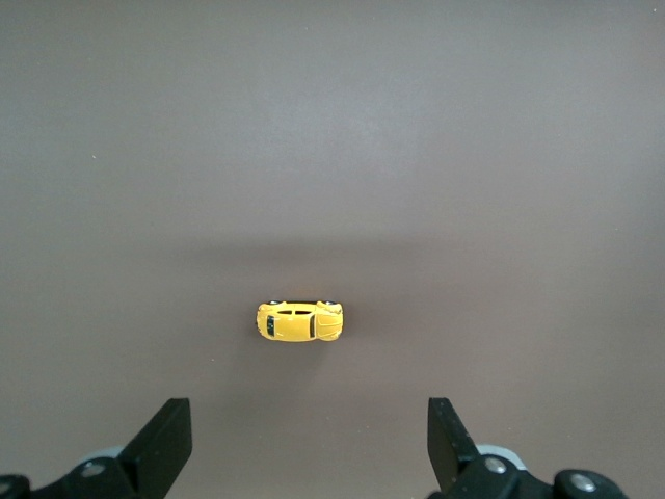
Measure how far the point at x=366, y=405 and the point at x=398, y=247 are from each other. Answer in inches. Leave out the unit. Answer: 8.6
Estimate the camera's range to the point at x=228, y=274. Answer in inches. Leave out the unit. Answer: 19.7
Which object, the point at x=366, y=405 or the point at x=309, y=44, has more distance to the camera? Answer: point at x=366, y=405
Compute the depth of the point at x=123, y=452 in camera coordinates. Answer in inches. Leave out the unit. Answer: 4.6
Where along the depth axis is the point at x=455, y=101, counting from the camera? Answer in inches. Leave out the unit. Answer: 18.5
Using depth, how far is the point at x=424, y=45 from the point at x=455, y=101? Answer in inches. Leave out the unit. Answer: 2.9
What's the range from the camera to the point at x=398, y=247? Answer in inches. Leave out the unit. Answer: 19.7
